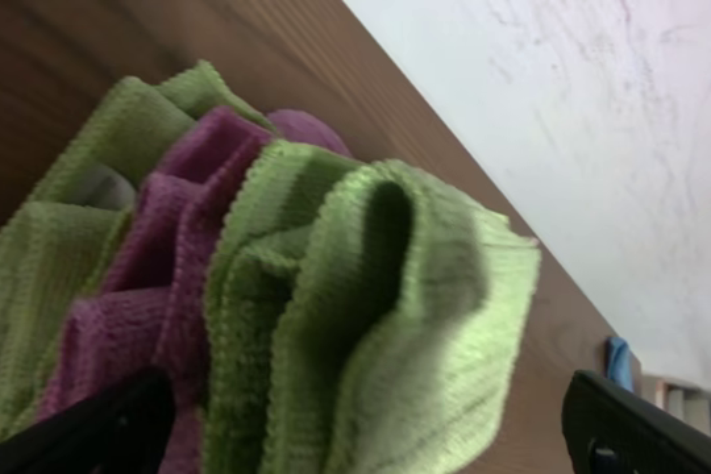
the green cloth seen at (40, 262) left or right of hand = left
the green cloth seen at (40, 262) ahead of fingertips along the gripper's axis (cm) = 2.4
